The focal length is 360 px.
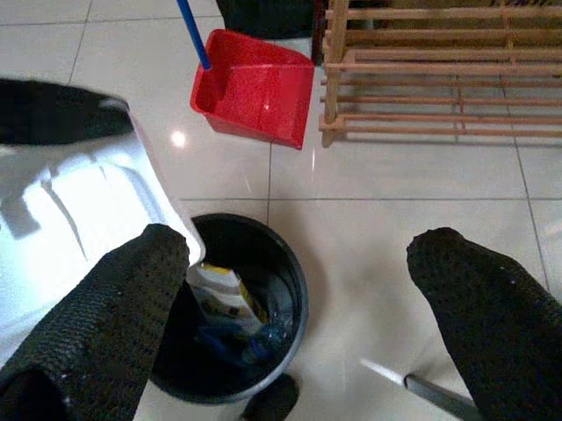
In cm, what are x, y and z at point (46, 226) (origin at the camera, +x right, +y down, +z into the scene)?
(-13.5, 1.2, 20.3)

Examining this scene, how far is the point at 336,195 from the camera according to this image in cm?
75.9

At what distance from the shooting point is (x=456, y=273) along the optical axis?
0.270 ft

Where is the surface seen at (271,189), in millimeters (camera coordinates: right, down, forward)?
(-18, -38, 777)

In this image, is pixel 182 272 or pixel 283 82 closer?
pixel 182 272

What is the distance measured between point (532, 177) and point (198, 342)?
748 millimetres

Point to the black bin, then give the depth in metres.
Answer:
(235, 308), 0.572 metres

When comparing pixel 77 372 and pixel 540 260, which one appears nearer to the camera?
pixel 77 372

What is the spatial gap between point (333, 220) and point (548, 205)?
44.0 centimetres

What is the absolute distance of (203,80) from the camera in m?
0.76

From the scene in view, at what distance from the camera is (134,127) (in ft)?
0.71

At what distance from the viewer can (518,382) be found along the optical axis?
0.210ft

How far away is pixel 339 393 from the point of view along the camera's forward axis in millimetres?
638

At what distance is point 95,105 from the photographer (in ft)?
0.63

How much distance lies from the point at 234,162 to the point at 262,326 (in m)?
0.37

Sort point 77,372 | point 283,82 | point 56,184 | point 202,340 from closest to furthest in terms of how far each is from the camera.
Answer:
point 77,372
point 56,184
point 202,340
point 283,82

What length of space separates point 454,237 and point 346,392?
0.65 m

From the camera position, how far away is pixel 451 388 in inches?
24.40
